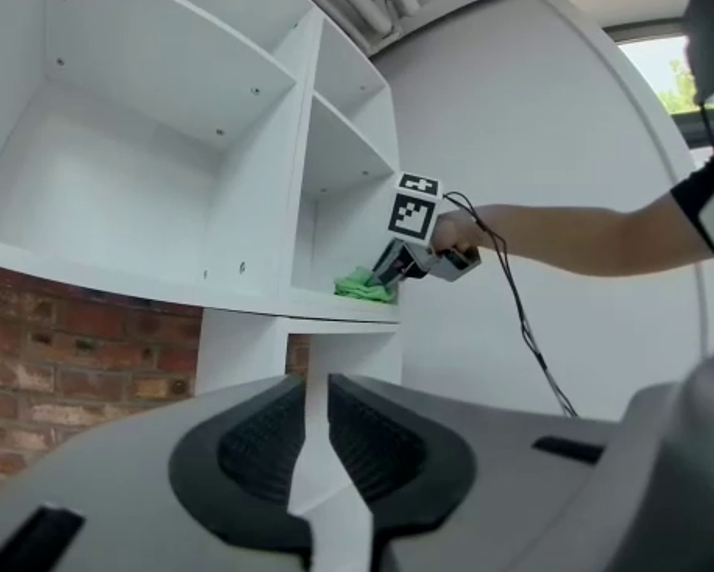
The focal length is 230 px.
Prompt: Straight-line distance, the cloth near 364,282 to pixel 499,153?
A. 73.3 cm
B. 154.7 cm
C. 34.8 cm
Response: A.

Prompt: Order pixel 476,356 and the cloth near 364,282 by distance to the camera: which is closest?
A. the cloth near 364,282
B. pixel 476,356
Response: A.

Prompt: Would you say pixel 449,279 or pixel 325,335 is farther from the camera?
A. pixel 325,335
B. pixel 449,279
Response: A.

Prompt: What is the distance between the camera and pixel 498,295?
A. 68.4 cm
B. 128.5 cm
Response: A.

Prompt: Can you measure pixel 498,295 to pixel 452,88?
A. 61.3 cm
B. 42.2 cm
C. 89.1 cm
Response: C.

